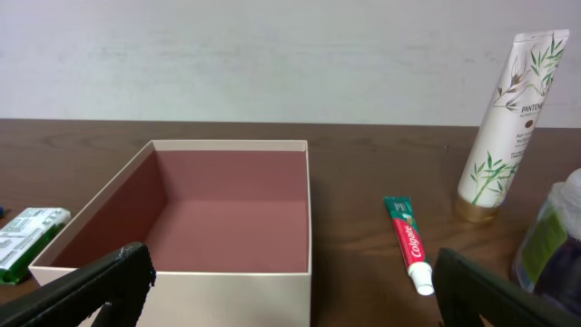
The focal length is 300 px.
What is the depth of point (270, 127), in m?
0.601
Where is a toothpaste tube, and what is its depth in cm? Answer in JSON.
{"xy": [398, 203], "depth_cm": 37.1}
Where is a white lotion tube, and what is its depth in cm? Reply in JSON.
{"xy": [521, 90], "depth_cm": 27.3}
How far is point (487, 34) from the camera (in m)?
0.493
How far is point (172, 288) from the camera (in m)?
0.208
